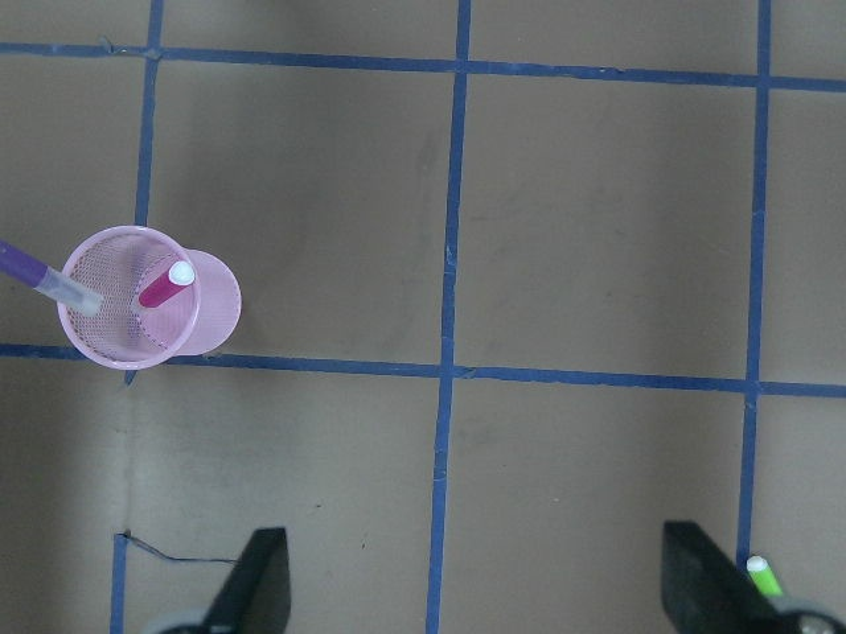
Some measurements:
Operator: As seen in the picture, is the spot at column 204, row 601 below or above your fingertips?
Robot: below
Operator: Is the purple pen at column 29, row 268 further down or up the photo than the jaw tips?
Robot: up
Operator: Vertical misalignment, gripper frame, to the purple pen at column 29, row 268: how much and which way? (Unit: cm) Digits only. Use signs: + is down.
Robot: -6.5
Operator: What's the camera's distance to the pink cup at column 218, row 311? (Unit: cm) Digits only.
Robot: 43.2
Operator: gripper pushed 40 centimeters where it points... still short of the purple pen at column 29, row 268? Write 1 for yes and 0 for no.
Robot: 0
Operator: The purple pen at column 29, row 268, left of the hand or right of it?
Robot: left
